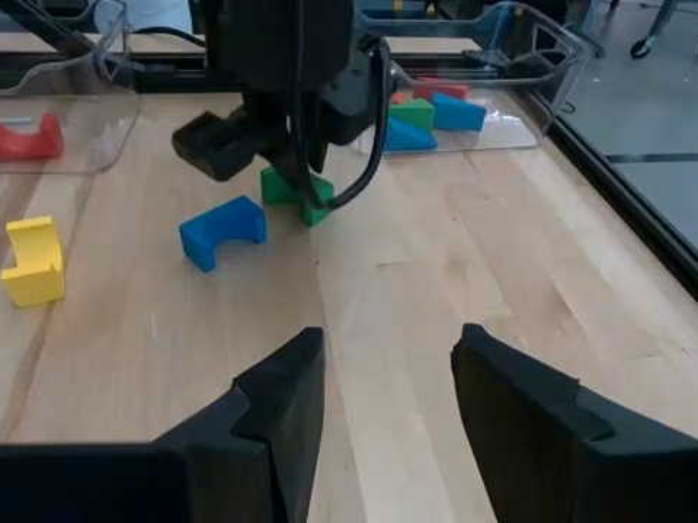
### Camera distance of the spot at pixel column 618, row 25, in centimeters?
357.0 centimeters

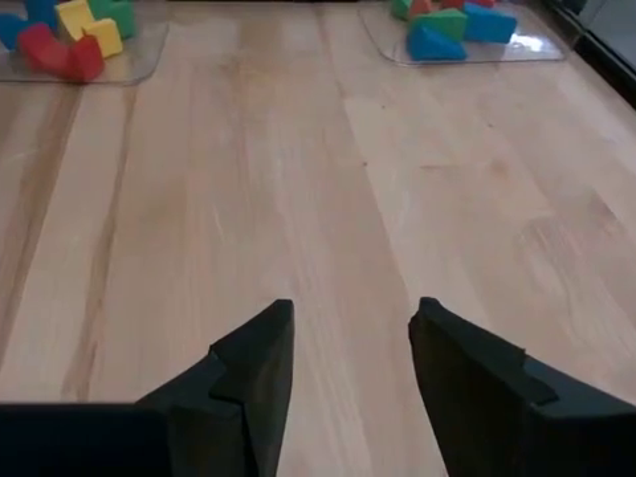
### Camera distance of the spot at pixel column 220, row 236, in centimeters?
29.3 centimeters

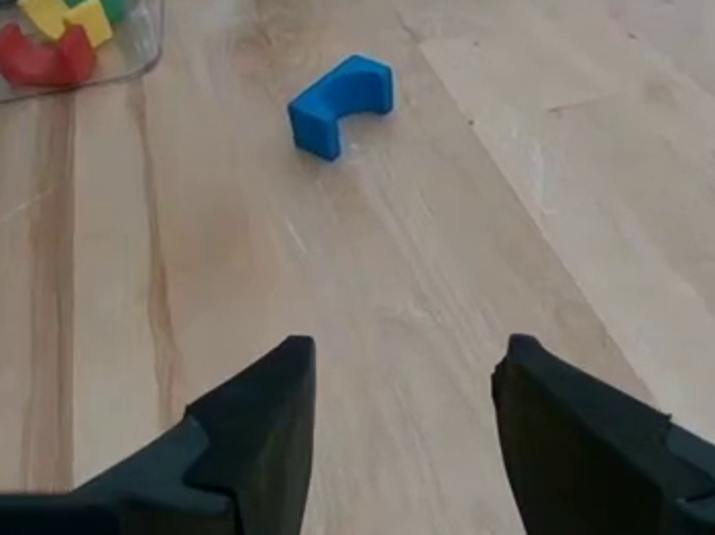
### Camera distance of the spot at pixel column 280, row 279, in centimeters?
32.7 centimeters

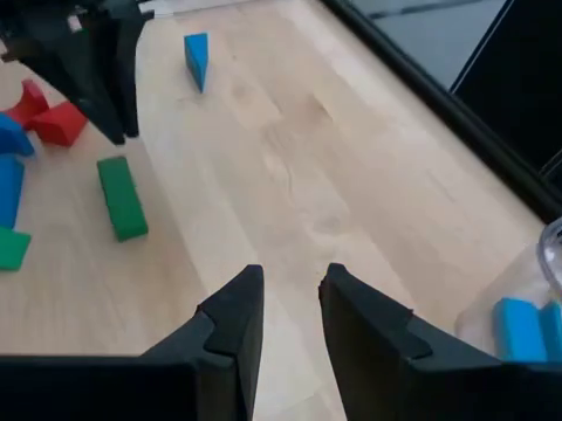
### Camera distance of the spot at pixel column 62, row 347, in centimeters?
23.4 centimeters

